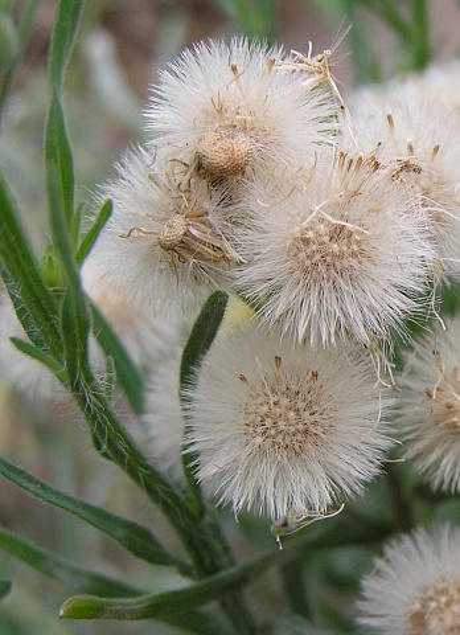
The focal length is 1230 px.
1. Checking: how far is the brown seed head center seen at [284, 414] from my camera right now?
Approx. 8.8 cm.
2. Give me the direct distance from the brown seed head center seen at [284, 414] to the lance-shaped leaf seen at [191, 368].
Approx. 0.9 cm.
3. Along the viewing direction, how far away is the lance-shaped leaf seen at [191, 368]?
Approx. 9.2 cm.
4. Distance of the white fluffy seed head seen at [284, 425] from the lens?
Approx. 8.8 cm.
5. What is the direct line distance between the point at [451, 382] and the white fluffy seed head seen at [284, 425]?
Approx. 1.4 cm.
